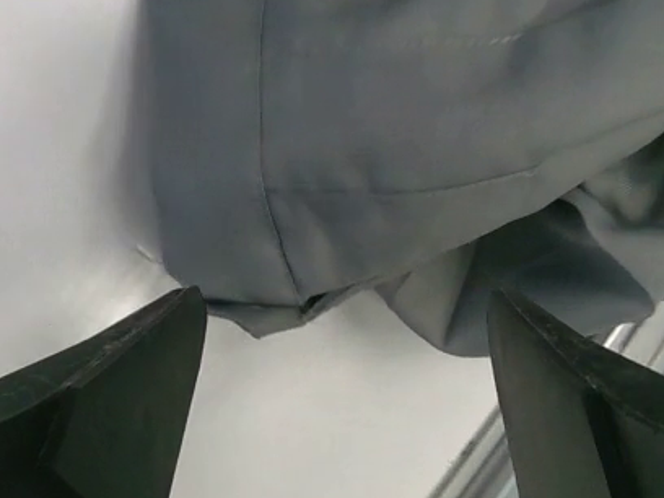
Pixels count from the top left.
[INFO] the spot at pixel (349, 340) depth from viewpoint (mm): 275
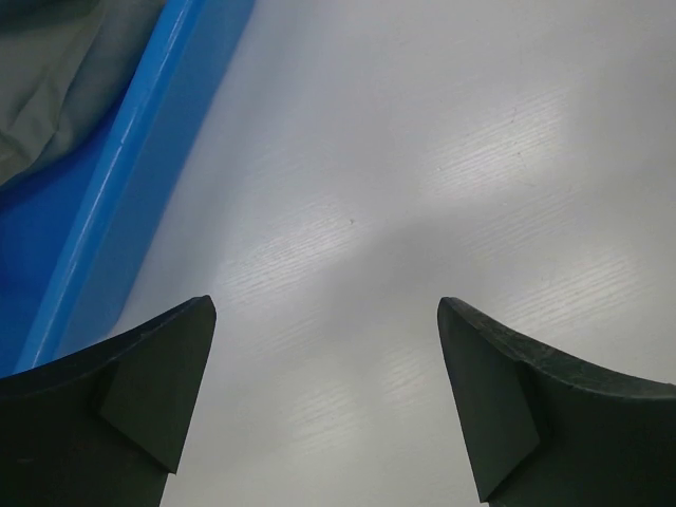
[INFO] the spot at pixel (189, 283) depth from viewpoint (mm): 341
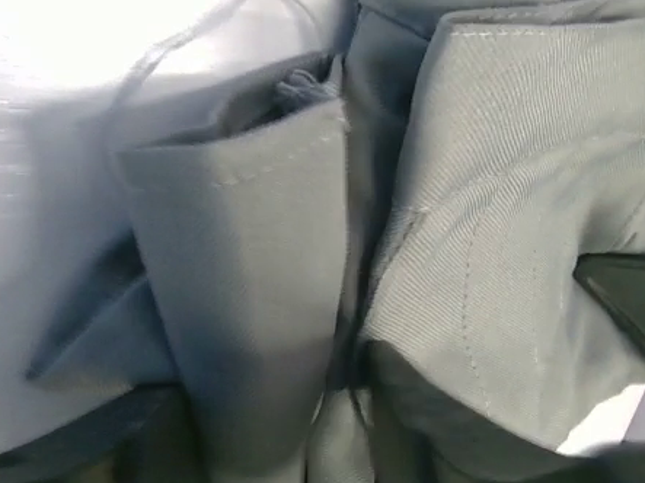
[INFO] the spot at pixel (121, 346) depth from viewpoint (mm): 113
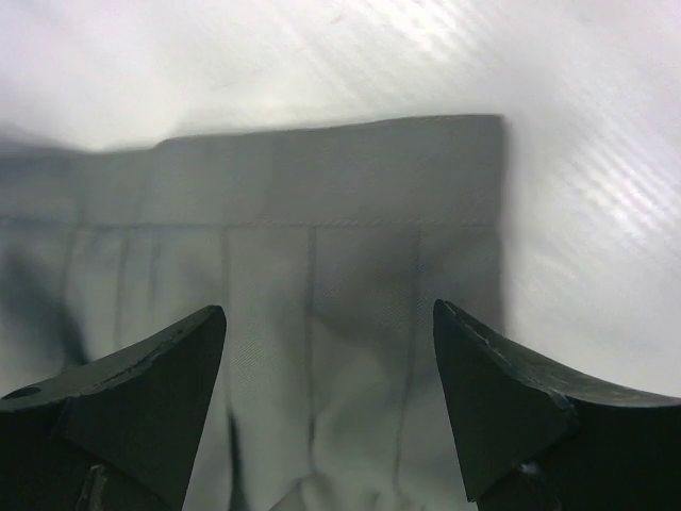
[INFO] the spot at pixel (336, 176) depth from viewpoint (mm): 175
